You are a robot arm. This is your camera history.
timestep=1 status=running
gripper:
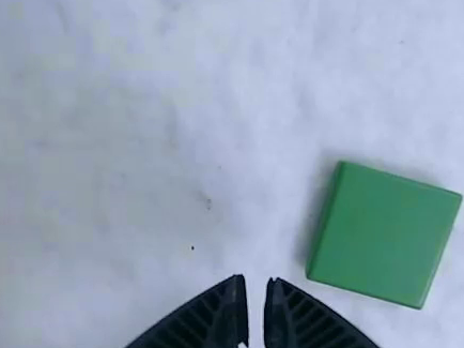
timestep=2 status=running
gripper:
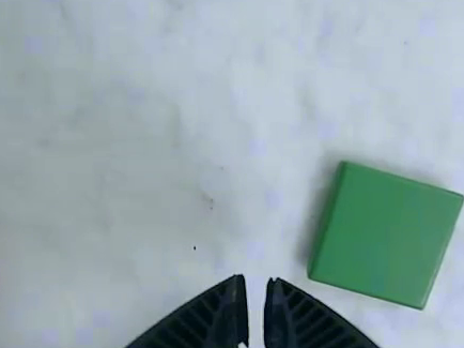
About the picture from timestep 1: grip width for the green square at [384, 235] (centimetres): 3.7
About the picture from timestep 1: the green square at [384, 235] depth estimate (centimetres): 13.8
